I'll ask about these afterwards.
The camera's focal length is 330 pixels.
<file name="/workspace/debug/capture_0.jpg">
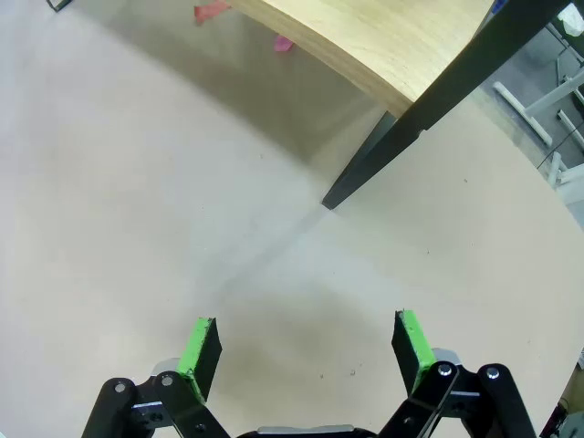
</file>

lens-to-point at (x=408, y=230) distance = 275 millimetres.
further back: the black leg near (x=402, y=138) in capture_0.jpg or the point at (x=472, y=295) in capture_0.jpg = The point at (x=472, y=295) in capture_0.jpg.
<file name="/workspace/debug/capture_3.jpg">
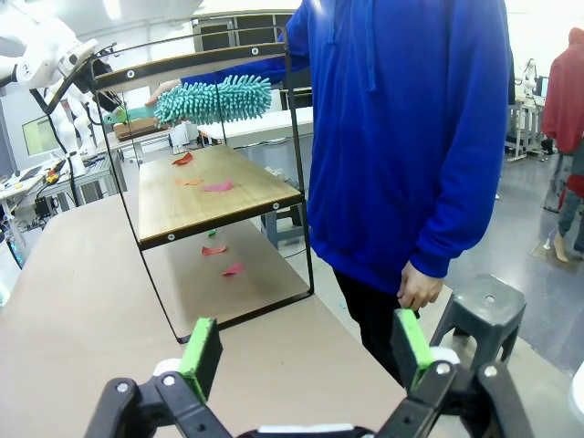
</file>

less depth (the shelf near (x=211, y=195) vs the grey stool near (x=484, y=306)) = The shelf.
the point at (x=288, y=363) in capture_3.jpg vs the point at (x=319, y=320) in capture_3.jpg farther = The point at (x=319, y=320) in capture_3.jpg.
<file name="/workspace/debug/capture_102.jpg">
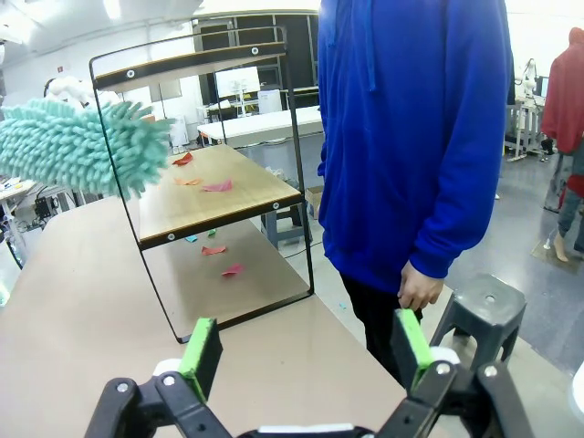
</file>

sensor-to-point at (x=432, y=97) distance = 400 millimetres.
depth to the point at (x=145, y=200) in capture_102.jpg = 454 millimetres.
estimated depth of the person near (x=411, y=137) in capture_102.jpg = 440 millimetres.
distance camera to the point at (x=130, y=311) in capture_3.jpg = 476 millimetres.
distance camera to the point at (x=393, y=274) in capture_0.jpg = 267 millimetres.
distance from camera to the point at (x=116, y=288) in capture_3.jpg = 534 millimetres.
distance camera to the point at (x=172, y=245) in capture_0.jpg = 247 millimetres.
